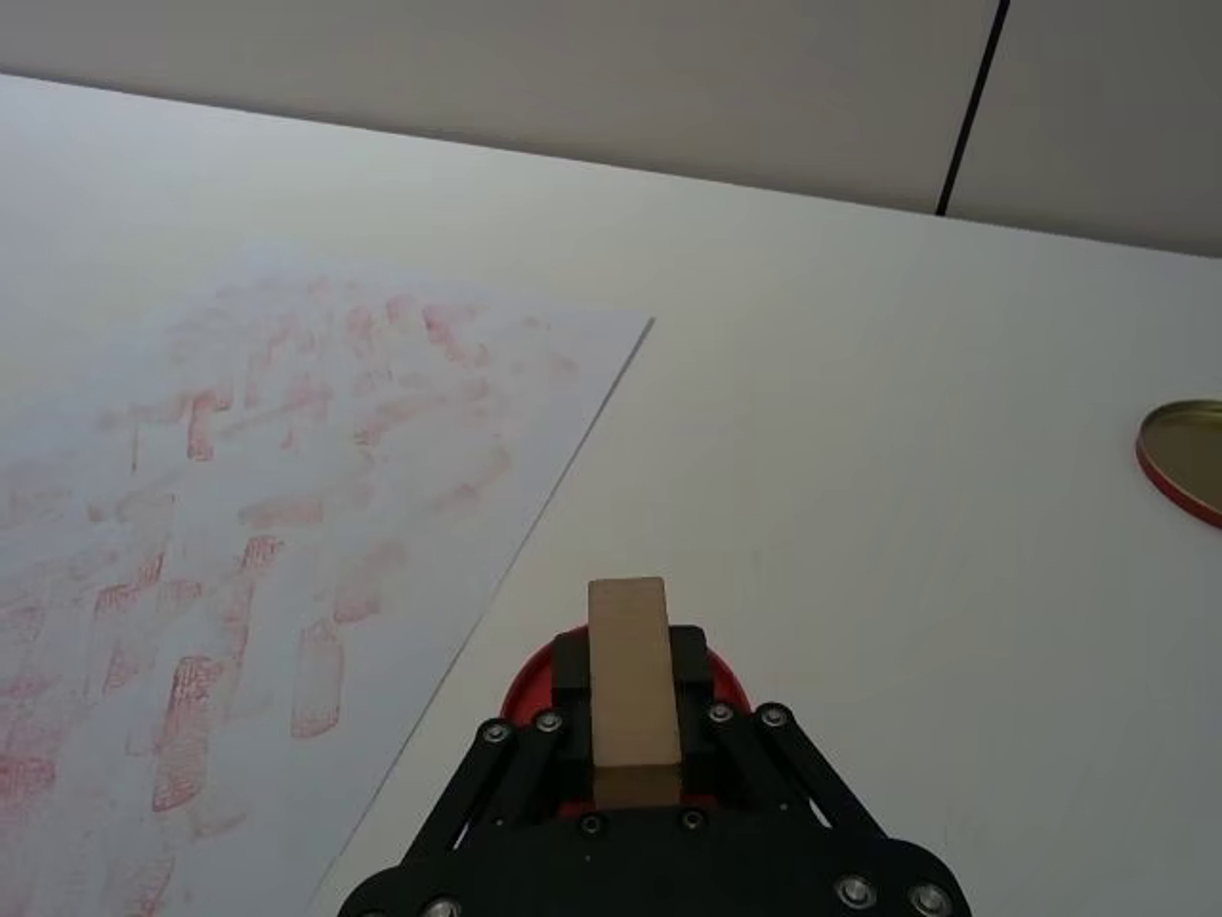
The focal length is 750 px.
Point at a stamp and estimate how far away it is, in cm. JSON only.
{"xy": [632, 728], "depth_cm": 14.8}
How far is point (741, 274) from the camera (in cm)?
35.2
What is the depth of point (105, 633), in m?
0.218
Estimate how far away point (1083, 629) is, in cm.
22.2
